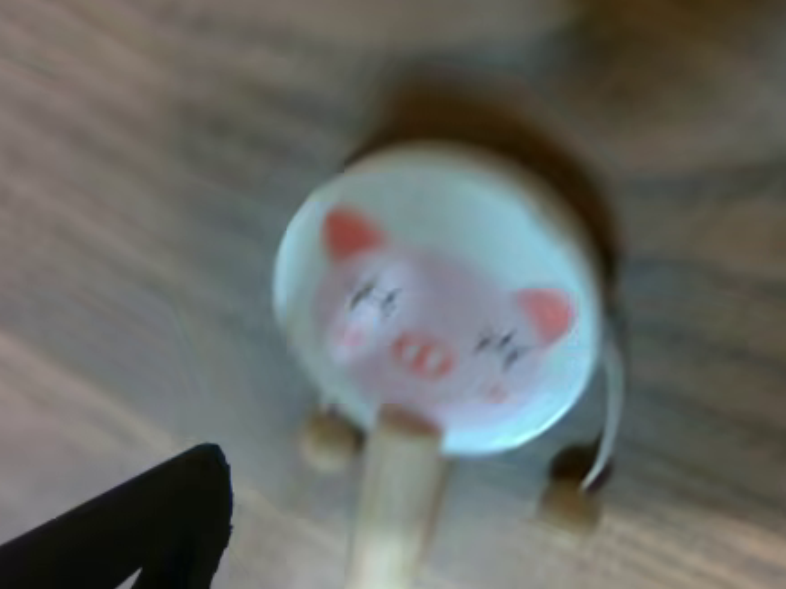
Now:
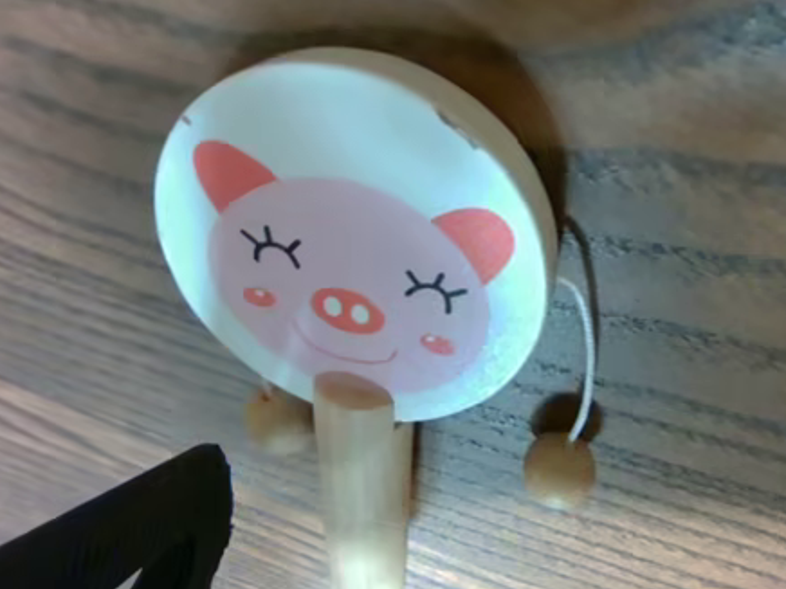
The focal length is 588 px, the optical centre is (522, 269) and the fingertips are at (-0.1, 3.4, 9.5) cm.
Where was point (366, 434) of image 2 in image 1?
[413, 463]
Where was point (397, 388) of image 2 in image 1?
[448, 425]
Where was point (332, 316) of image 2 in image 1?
[408, 357]
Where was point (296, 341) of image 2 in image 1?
[370, 374]
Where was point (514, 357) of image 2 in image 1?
[553, 410]
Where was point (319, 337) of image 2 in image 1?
[392, 374]
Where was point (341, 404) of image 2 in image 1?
[397, 434]
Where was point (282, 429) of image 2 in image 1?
[330, 449]
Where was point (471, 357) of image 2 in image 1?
[518, 406]
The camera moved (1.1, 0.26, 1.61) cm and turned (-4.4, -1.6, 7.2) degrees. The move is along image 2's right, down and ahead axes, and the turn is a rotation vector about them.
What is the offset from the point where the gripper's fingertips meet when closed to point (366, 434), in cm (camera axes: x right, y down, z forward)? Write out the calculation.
In image 1: (413, 463)
Lens distortion: small
Without the rotation = (413, 463) rotated by (4.4, 1.6, -7.2) degrees = (454, 424)
Parallax in x = 454 - 366 = 88 px
Pixels from centre = 454 - 522 = -68 px
Depth = (focal length * move right - pixels from centre * move ahead) / parallax = (588 * 1.1 - (-68) * 1.61) / 88 = (646.8 - (-109.48)) / 88 = 756.28 / 88 = 8.6 cm
Right of the camera = (x - centre x) * depth / focal length = (366 - 522) * 8.6 / 588 = -2.3 cm
Down from the camera = (y - centre y) * depth / focal length = (434 - 269) * 8.6 / 588 = 2.4 cm
From the fingertips = (right, down, depth) - fingertips = (-2.3, 2.4, 8.6) - (-0.1, 3.4, 9.5) = (-2.2, -1.0, -0.9) cm
Between the fingers? maybe
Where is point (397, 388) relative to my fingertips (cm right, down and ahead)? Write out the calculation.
In image 1: (448, 425)
Lens distortion: small
Without the rotation = (448, 425) rotated by (4.4, 1.6, -7.2) degrees = (483, 384)
Parallax in x = 483 - 397 = 86 px
Pixels from centre = 483 - 522 = -39 px
Depth = (focal length * move right - pixels from centre * move ahead) / parallax = (588 * 1.1 - (-39) * 1.61) / 86 = (646.8 - (-62.79)) / 86 = 709.59 / 86 = 8.3 cm
Right of the camera = (x - centre x) * depth / focal length = (397 - 522) * 8.3 / 588 = -1.8 cm
Down from the camera = (y - centre y) * depth / focal length = (388 - 269) * 8.3 / 588 = 1.7 cm
From the fingertips = (right, down, depth) - fingertips = (-1.8, 1.7, 8.3) - (-0.1, 3.4, 9.5) = (-1.7, -1.7, -1.2) cm
Between the fingers? no
